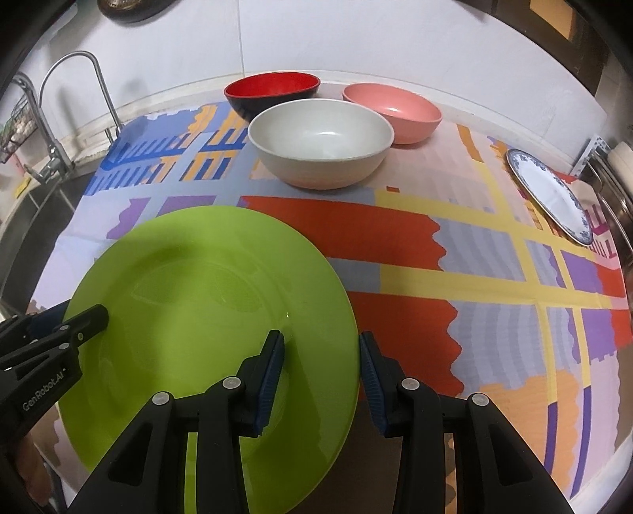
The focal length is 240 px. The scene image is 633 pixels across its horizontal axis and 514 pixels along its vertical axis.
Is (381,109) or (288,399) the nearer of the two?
(288,399)

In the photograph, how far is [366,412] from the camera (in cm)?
12.5

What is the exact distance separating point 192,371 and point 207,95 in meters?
0.419

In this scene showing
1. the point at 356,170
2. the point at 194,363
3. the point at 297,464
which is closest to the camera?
the point at 297,464

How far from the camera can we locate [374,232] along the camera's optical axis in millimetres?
192

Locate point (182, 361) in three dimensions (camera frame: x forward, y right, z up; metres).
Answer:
(0.124, -0.083, -0.055)

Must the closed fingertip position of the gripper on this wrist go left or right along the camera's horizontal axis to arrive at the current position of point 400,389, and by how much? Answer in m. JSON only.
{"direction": "right", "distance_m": 0.027}

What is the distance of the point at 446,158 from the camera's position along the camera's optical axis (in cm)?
26.3

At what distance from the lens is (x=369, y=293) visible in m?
0.164

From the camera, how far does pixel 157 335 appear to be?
0.131 meters

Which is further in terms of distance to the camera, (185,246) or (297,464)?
(185,246)

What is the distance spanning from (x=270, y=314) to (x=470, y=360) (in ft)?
0.456

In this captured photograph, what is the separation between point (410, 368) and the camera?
13.8cm

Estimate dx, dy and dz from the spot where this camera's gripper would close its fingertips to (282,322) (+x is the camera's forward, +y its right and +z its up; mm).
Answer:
(2, -22, 9)

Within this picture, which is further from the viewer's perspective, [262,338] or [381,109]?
[381,109]

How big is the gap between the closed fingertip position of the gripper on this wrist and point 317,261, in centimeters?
4.5

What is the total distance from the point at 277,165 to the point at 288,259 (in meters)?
0.080

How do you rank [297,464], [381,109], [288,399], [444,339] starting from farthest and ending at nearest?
1. [381,109]
2. [444,339]
3. [288,399]
4. [297,464]

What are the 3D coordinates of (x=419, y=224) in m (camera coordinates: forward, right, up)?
(0.199, 0.087, 0.041)

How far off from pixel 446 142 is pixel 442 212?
16.6cm

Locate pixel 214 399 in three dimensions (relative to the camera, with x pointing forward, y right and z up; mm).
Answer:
(67, -35, -42)

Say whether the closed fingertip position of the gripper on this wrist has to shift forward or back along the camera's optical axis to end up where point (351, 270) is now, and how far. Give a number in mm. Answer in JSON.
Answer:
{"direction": "forward", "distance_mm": 44}

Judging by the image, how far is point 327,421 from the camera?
0.299 ft

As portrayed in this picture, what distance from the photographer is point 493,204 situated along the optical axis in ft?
0.740

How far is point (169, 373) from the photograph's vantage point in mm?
119

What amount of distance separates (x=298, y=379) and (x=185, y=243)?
127mm

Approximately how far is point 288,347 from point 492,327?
15.3cm
